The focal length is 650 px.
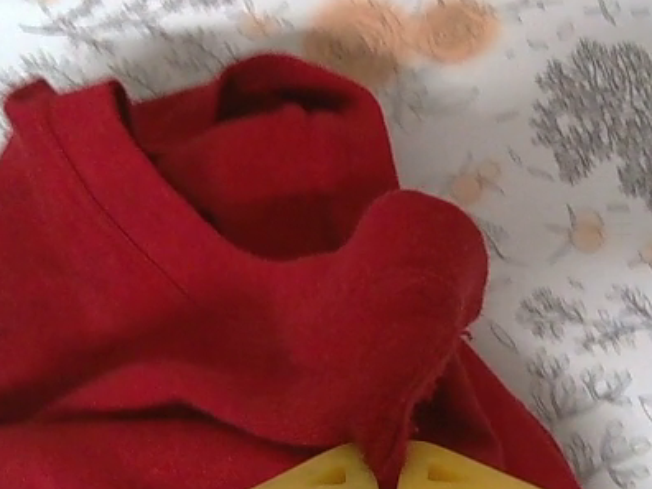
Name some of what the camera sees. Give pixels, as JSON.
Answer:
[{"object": "t-shirt", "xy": [389, 313]}]

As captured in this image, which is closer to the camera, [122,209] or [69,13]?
[122,209]

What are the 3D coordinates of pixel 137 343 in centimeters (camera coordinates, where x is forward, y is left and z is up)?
(21.7, 6.2, -3.2)

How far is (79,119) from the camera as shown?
216 millimetres

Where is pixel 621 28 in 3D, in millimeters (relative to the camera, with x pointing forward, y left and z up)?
(240, -115, 84)

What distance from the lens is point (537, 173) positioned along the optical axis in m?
0.237

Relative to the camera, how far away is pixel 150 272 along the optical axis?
0.216 metres

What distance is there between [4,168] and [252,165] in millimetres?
95

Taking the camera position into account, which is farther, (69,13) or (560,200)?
(69,13)

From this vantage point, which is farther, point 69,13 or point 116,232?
point 69,13

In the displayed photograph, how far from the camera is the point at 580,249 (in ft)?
0.749

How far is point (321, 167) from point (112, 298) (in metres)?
0.084

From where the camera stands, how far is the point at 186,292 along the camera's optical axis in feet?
0.694

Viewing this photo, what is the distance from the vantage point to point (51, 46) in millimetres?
301

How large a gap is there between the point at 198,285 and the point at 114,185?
0.146ft

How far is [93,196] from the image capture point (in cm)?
21.9

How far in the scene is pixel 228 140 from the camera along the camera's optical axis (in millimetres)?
231

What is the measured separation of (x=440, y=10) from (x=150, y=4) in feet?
0.429
